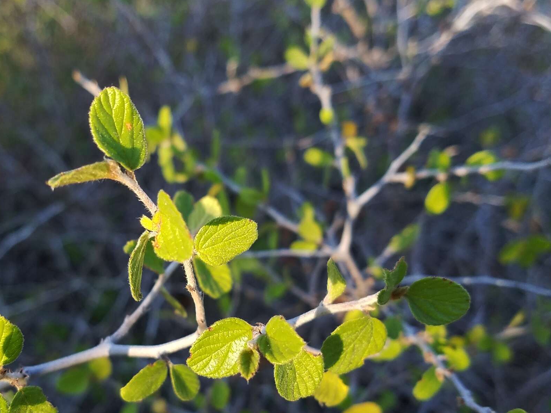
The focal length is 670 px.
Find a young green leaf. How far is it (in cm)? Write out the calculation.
Pixel: (118, 128)
Edges: (103, 90), (136, 169)
Span in the image = √((136 − 103)² + (169 − 90)²) = 86 px
True span ≈ 2.1 cm
Depth = focal length × true span / span in the image = 670 × 2.1 / 86 = 16.4 cm
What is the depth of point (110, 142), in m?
0.164
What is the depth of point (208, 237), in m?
0.160
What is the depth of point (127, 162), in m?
0.165
